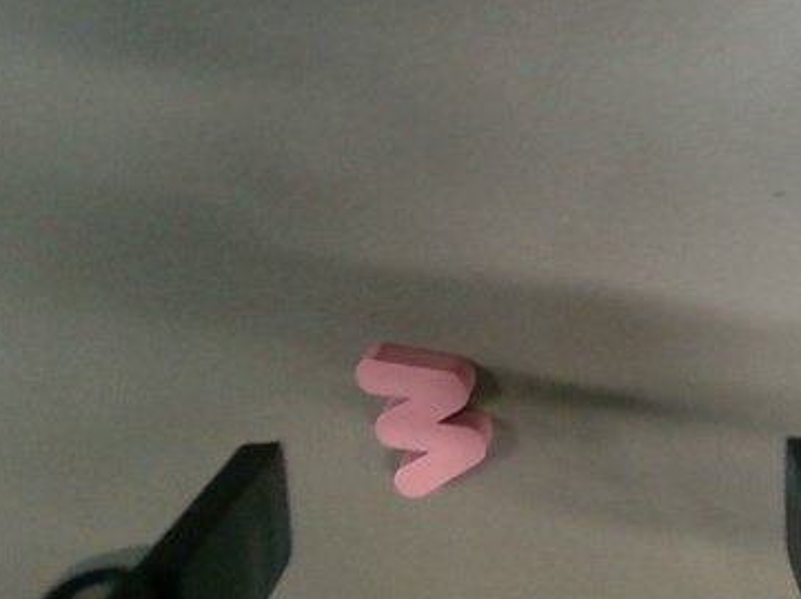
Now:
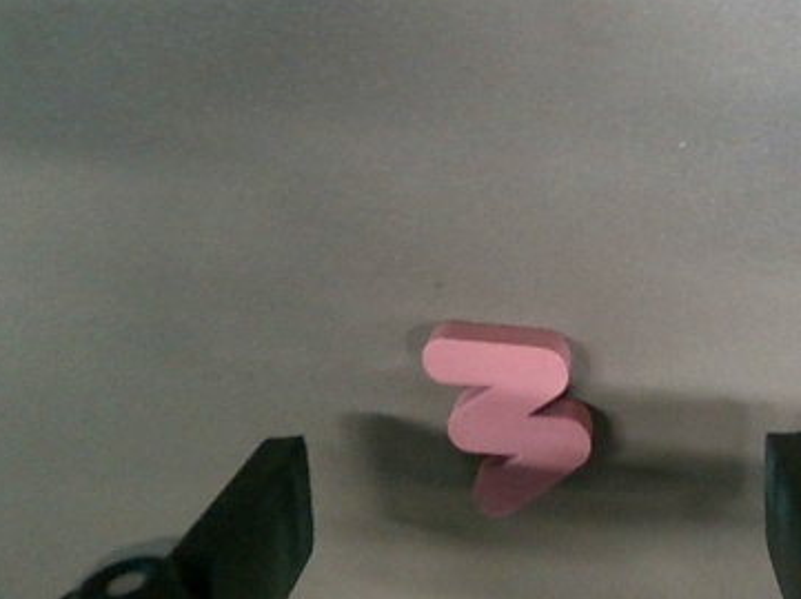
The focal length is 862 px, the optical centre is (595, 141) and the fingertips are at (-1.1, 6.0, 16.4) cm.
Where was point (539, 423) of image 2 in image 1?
[447, 429]
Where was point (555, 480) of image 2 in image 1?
[461, 471]
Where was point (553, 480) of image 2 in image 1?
[459, 471]
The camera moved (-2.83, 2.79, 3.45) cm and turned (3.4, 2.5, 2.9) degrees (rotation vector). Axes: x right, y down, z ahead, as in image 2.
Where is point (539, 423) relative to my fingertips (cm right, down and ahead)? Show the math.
Match in image 1: (447, 429)
Lens distortion: small
With the camera's turn undone = (447, 429) rotated by (-3.4, -2.5, -2.9) degrees = (421, 498)
Parallax in x = 421 - 539 = -118 px
Pixels from centre = 421 - 595 = -174 px
Depth = (focal length × move right - pixels from centre × move ahead) / parallax = (862 × (-2.83) - (-174) × 3.45) / (-118) = (-2439.46 - (-600.3)) / (-118) = -1839.16 / (-118) = 15.6 cm
Right of the camera = (x - centre x) × depth / focal length = (539 - 595) × 15.6 / 862 = -1.0 cm
Down from the camera = (y - centre y) × depth / focal length = (423 - 141) × 15.6 / 862 = 5.1 cm
From the fingertips = (right, down, depth) - fingertips = (-1.0, 5.1, 15.6) - (-1.1, 6.0, 16.4) = (0.1, -0.9, -0.8) cm
Between the fingers? yes
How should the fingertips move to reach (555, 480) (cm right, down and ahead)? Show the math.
Match in image 1: (461, 471)
Lens distortion: small
With the camera's turn undone = (461, 471) rotated by (-3.4, -2.5, -2.9) degrees = (437, 541)
Parallax in x = 437 - 555 = -118 px
Pixels from centre = 437 - 595 = -158 px
Depth = (focal length × move right - pixels from centre × move ahead) / parallax = (862 × (-2.83) - (-158) × 3.45) / (-118) = (-2439.46 - (-545.1)) / (-118) = -1894.36 / (-118) = 16.1 cm
Right of the camera = (x - centre x) × depth / focal length = (555 - 595) × 16.1 / 862 = -0.7 cm
Down from the camera = (y - centre y) × depth / focal length = (480 - 141) × 16.1 / 862 = 6.3 cm
From the fingertips = (right, down, depth) - fingertips = (-0.7, 6.3, 16.1) - (-1.1, 6.0, 16.4) = (0.4, 0.3, -0.3) cm
Between the fingers? yes
